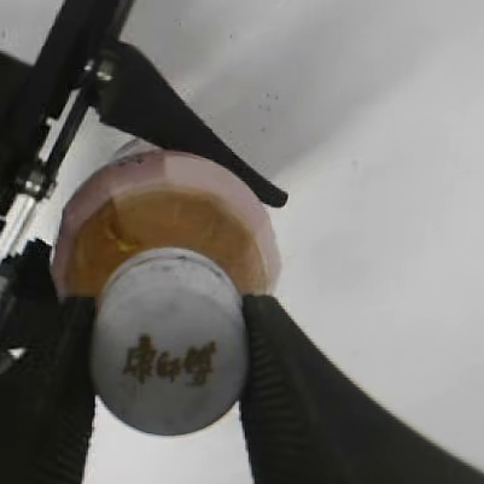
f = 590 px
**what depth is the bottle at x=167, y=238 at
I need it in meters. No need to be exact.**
0.14

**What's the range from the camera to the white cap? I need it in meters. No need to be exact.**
0.10

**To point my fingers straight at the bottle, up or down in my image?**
up

